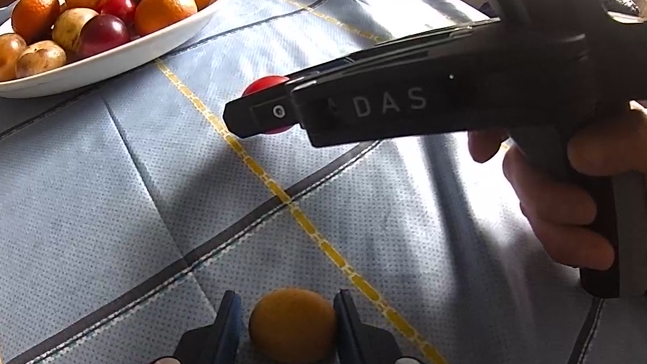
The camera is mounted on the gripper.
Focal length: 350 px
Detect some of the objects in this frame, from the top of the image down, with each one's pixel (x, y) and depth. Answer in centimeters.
brown round fruit: [67, 29], 19.4 cm
brown round fruit: [44, 55], 18.0 cm

